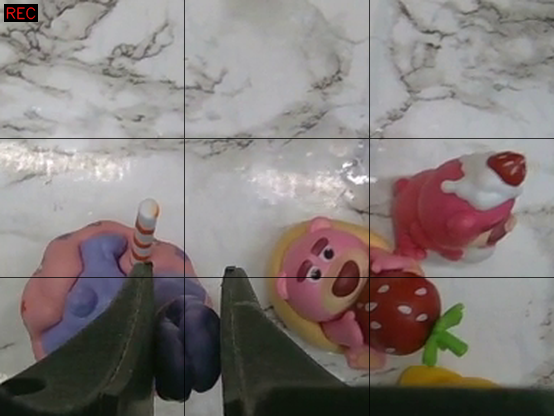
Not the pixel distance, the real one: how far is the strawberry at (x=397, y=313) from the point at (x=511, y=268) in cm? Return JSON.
{"result_cm": 9.8}
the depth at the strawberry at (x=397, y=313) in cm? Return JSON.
{"result_cm": 20.0}
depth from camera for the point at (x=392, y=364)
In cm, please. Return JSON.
{"result_cm": 25.4}
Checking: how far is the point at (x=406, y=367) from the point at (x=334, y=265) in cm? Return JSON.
{"result_cm": 7.5}
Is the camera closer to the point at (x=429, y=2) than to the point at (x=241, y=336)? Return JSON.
{"result": false}
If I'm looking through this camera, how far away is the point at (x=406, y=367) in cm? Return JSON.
{"result_cm": 25.6}
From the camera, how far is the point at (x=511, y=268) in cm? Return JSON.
{"result_cm": 27.2}
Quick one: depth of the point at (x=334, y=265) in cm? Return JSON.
{"result_cm": 21.2}
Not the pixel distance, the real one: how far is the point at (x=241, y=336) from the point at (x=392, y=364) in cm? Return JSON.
{"result_cm": 17.4}
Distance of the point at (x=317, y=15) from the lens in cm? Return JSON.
{"result_cm": 25.6}
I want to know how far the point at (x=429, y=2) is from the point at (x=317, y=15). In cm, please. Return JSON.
{"result_cm": 5.6}
